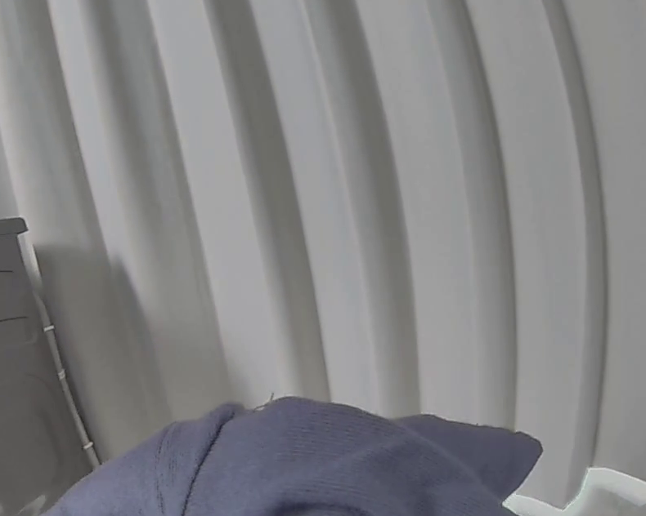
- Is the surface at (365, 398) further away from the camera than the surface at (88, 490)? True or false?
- true
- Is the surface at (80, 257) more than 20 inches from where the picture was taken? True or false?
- true
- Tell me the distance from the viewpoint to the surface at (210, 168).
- The surface at (210, 168) sits about 31.3 inches away.
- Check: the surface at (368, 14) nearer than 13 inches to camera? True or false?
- false
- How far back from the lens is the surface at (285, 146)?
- Around 31.7 inches.
